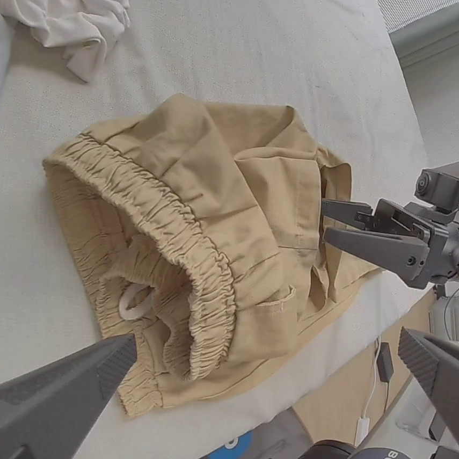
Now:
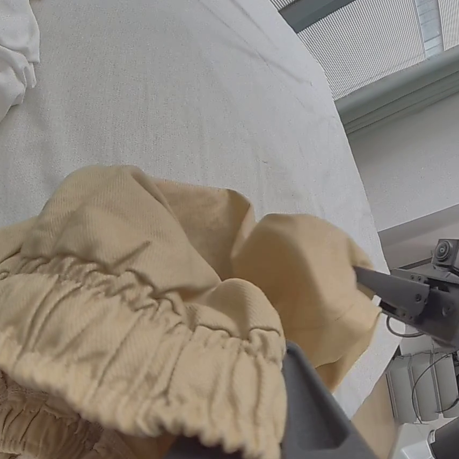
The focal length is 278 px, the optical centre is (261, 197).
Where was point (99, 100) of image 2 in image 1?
[177, 34]
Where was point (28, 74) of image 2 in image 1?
[125, 17]
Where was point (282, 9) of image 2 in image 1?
out of view
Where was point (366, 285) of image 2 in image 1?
moved
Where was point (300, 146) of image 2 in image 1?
[351, 74]
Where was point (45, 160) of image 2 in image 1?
[143, 81]
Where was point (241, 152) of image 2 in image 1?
[296, 77]
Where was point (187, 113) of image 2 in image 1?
[247, 42]
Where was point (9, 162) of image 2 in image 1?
[117, 83]
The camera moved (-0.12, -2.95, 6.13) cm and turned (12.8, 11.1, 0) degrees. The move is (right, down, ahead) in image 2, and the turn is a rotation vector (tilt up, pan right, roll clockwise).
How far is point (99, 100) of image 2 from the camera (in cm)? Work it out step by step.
Same point in image 1: (177, 34)
Lens distortion: too large to triangulate
Depth by eye ≈ 21.5 cm
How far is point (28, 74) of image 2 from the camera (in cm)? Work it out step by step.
Same point in image 1: (125, 17)
Lens distortion: too large to triangulate
Depth by eye ≈ 14.7 cm
